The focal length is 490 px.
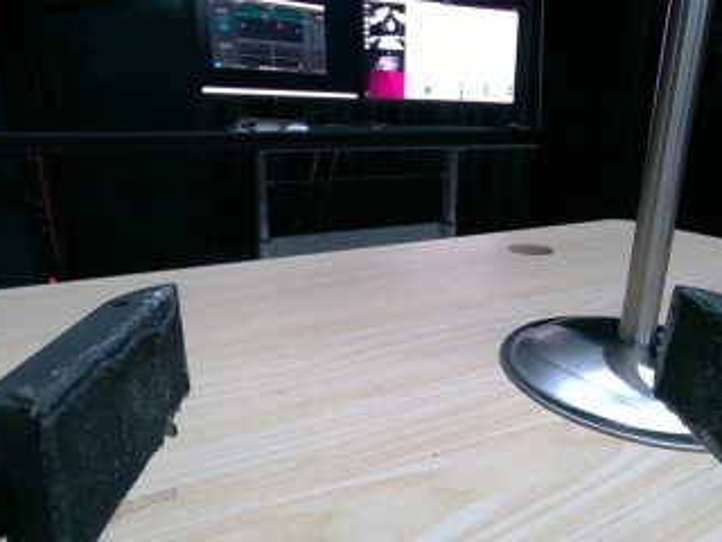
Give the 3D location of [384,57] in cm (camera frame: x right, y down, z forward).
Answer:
(5.5, -48.8, 111.7)

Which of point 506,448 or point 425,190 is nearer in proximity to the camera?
point 506,448

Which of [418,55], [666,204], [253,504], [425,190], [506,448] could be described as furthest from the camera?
[425,190]

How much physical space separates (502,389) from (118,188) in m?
1.422

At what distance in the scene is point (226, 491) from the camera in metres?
0.193

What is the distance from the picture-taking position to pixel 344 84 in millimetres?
1113

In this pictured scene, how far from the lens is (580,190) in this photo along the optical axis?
128.7cm

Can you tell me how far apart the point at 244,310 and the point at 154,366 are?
0.299 metres

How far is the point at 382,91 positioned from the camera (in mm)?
1137

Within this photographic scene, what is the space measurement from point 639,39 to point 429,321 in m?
0.999

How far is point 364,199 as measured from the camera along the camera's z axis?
4.455 feet

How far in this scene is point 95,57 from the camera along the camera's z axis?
1.085 metres

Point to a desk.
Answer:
[350,145]

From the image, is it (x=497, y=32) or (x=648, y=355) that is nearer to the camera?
(x=648, y=355)

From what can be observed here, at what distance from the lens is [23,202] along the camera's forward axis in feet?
3.567

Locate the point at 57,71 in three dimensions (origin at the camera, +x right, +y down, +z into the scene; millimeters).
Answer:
(-667, -439, 1091)

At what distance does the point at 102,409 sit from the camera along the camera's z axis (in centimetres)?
6.5

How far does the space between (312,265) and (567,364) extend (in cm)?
27.1
